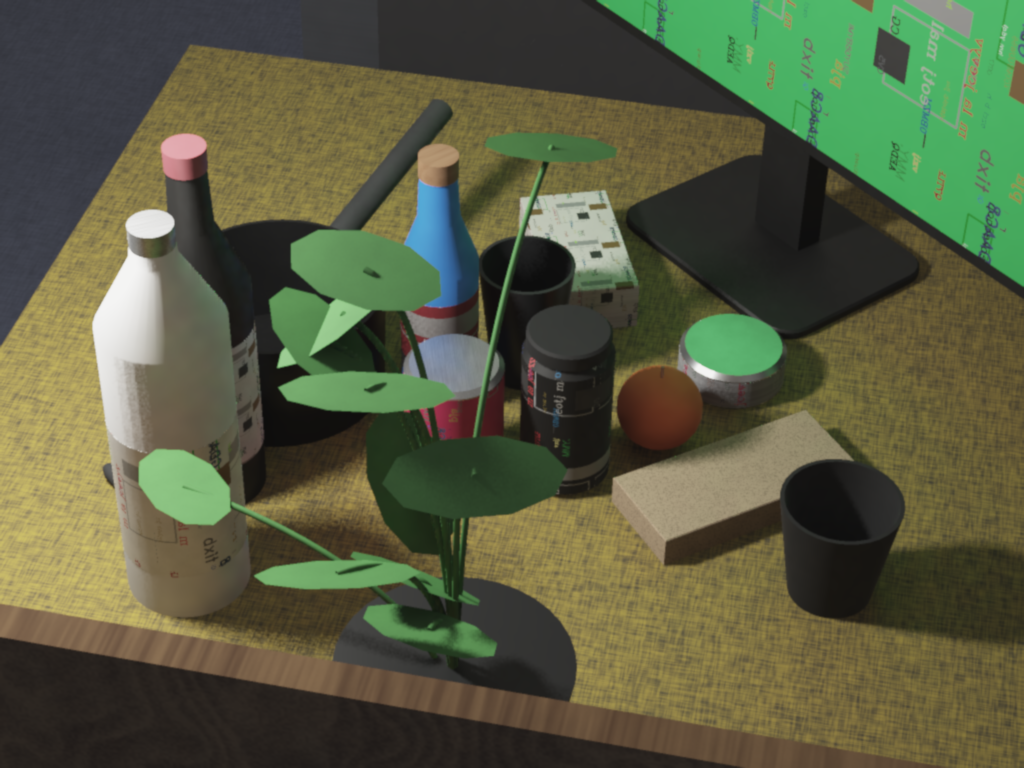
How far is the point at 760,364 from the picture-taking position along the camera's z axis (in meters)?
1.714

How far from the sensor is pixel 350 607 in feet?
5.103

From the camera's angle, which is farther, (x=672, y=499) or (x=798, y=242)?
(x=798, y=242)

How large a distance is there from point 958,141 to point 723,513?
332mm

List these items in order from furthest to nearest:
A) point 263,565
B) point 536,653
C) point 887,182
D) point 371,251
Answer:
point 887,182 → point 263,565 → point 536,653 → point 371,251

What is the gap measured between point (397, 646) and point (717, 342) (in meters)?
0.494

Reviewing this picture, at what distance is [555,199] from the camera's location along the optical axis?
1.866 m

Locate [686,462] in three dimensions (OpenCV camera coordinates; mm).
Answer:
(131, 59, 1641)

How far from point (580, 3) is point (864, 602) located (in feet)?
5.642

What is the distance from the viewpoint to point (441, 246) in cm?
161.0

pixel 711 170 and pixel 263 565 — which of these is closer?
pixel 263 565

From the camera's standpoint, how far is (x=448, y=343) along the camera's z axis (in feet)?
5.281

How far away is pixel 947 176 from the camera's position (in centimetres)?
166.4

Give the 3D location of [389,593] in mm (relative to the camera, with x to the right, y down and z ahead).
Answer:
(-77, 132, 1379)

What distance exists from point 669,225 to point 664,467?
32.9 cm

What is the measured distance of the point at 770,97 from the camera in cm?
180.3

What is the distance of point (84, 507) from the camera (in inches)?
64.16

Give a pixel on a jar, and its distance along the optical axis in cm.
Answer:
(569, 391), 157.4 cm
